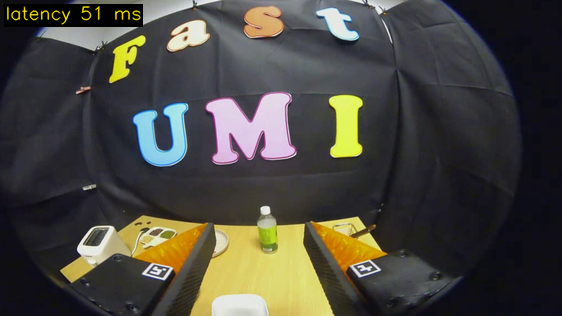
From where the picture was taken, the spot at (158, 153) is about 729 millimeters away.
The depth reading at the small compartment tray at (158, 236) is 594 millimeters.
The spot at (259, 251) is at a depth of 567 millimeters.
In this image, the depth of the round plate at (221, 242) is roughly 611 millimeters.
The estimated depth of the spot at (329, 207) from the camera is 836 millimeters.
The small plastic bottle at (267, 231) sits 514 millimeters from the camera.
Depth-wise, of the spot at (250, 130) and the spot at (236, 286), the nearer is the spot at (236, 286).
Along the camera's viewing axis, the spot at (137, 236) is 569 millimeters out.
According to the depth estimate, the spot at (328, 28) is 670 millimeters from the camera.
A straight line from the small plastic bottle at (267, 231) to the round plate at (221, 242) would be 241 millimeters long.
